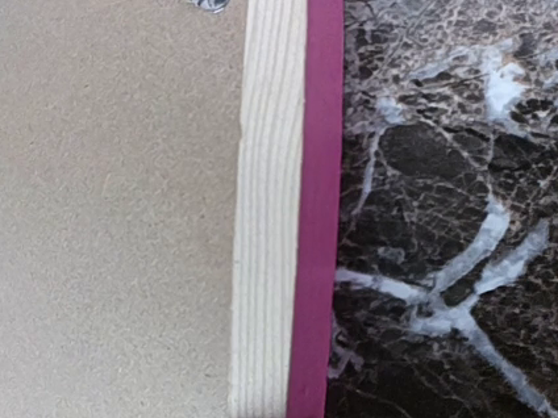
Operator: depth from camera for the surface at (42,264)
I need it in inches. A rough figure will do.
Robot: 6
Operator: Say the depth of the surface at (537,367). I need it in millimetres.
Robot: 76
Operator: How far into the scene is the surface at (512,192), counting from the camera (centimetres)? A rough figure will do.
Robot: 8
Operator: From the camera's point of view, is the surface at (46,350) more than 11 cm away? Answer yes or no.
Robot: Yes
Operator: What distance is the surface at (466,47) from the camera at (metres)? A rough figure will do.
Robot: 0.09
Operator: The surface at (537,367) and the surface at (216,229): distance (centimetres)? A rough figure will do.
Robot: 8
